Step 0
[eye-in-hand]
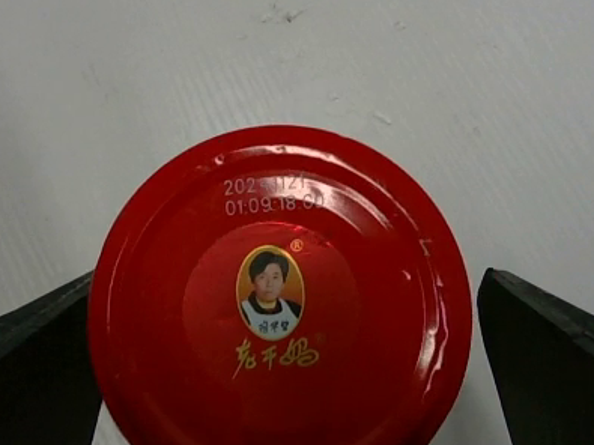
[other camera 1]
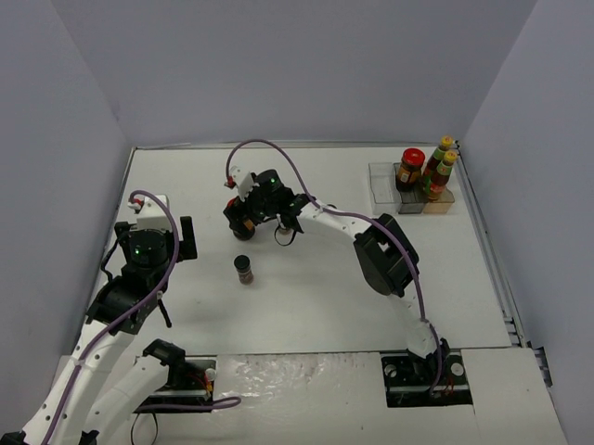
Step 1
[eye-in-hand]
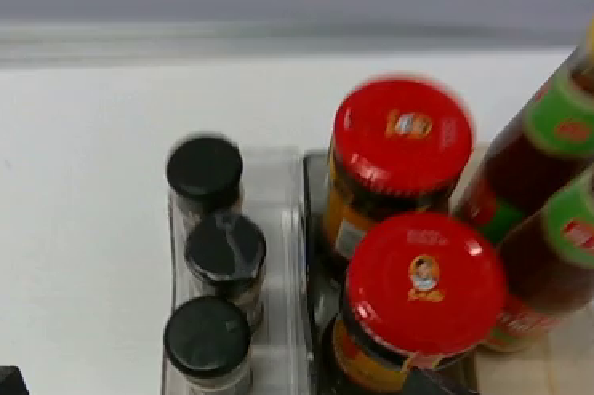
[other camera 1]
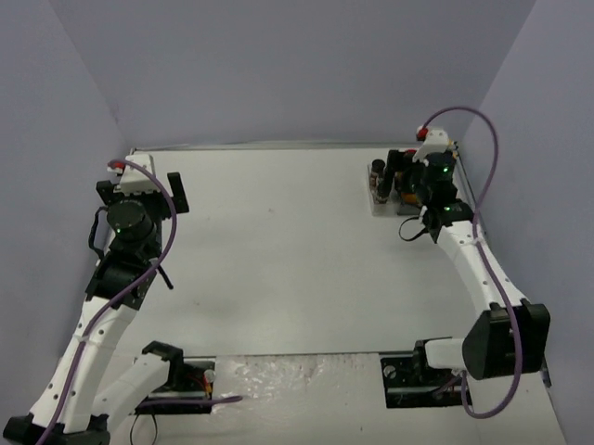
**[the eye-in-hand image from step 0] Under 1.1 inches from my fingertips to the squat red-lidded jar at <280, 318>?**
no

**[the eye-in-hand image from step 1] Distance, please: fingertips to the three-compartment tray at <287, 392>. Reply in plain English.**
My estimate: 9.8 inches.

